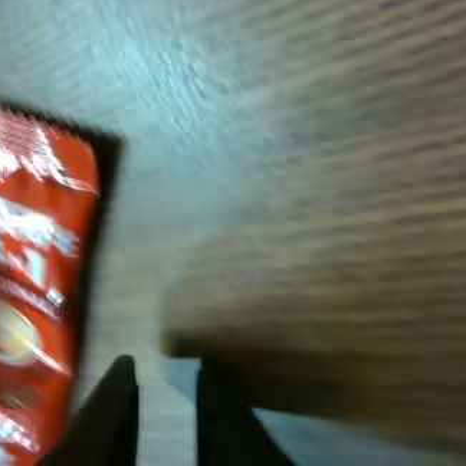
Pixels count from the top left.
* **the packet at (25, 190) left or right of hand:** Left.
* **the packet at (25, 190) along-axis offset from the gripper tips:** 1 cm.
